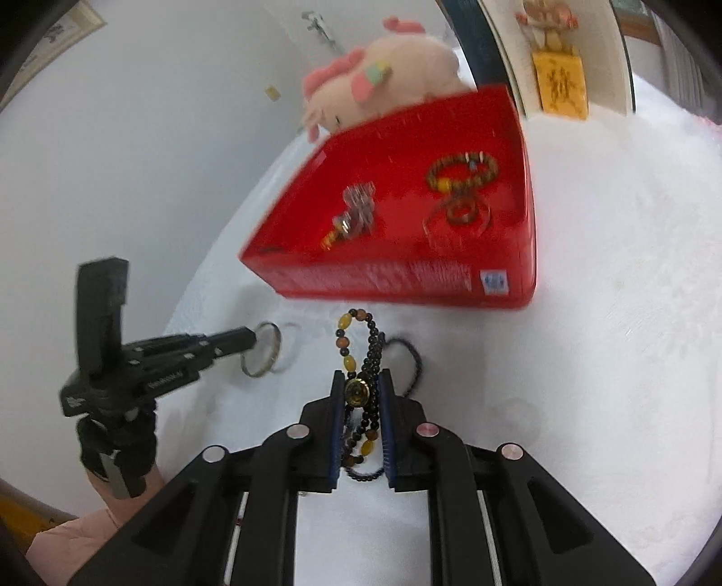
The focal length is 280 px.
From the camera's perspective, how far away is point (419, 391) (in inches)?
6.34

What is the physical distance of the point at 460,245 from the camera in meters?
0.13

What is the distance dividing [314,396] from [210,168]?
4.188ft

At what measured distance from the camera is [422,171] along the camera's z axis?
0.28 meters

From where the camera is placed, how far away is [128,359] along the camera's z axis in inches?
5.91

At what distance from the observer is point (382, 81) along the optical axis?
0.32 m

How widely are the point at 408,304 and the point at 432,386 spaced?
66 mm

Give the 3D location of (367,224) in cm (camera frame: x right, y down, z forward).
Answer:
(0.6, -8.0, 25.8)

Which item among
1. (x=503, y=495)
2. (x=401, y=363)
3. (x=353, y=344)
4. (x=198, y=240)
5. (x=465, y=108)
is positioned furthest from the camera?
(x=198, y=240)

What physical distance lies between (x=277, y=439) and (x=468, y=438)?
0.11 m

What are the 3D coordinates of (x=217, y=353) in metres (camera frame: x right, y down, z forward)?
(-0.114, 0.037, 0.197)

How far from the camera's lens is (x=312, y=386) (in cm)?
20.6

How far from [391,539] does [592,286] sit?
7.67 inches

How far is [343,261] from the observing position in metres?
0.18

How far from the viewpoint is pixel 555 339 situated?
130mm

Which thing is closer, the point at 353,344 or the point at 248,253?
the point at 353,344

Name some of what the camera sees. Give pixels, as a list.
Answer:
- necklace [368,343]

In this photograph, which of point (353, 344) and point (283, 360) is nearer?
point (353, 344)
